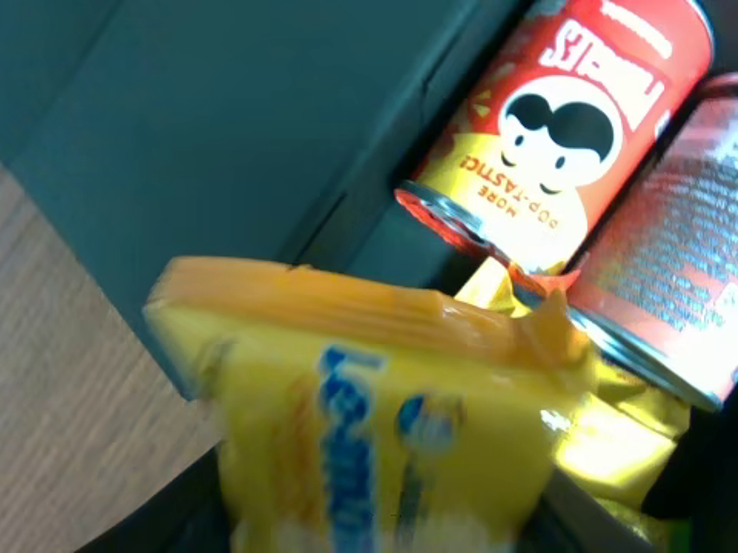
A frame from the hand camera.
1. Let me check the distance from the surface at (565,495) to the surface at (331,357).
About 0.037 m
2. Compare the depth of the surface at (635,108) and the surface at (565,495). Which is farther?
The surface at (635,108)
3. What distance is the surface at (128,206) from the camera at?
About 0.196 m
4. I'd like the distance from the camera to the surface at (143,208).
About 0.191 m
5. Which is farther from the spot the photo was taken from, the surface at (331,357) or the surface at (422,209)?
The surface at (422,209)
